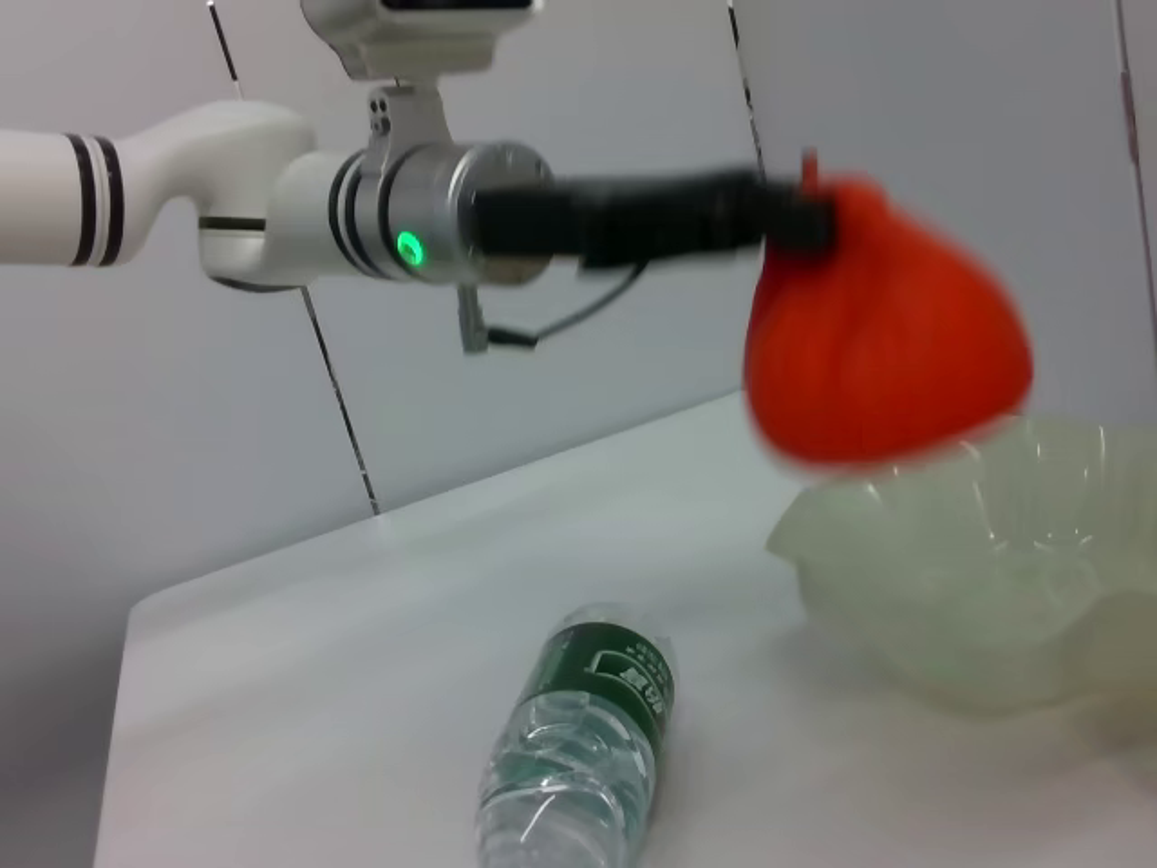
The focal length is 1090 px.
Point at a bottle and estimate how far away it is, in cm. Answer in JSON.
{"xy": [568, 782], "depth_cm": 37.6}
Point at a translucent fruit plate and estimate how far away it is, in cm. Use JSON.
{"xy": [989, 568], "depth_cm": 54.4}
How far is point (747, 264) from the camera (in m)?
0.99
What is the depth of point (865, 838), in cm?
38.4
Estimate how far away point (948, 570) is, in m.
0.55
